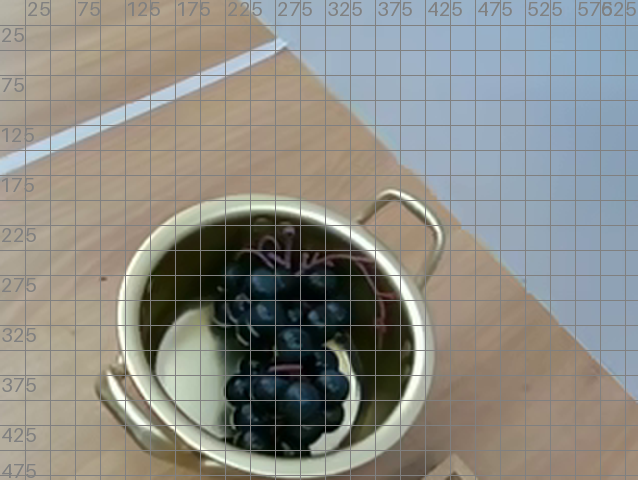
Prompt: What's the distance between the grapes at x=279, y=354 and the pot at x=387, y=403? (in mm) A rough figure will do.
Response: about 63 millimeters

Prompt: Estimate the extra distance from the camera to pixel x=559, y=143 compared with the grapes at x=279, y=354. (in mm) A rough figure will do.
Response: about 80 millimeters

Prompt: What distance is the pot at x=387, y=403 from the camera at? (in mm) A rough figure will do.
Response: about 414 millimeters

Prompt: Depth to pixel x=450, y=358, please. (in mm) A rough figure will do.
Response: about 503 millimeters

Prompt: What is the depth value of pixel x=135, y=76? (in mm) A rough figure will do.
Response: about 578 millimeters

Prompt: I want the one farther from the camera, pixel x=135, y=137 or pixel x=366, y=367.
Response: pixel x=135, y=137

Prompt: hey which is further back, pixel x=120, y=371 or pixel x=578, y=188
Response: pixel x=578, y=188

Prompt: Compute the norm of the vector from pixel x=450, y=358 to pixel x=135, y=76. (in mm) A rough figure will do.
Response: about 299 millimeters

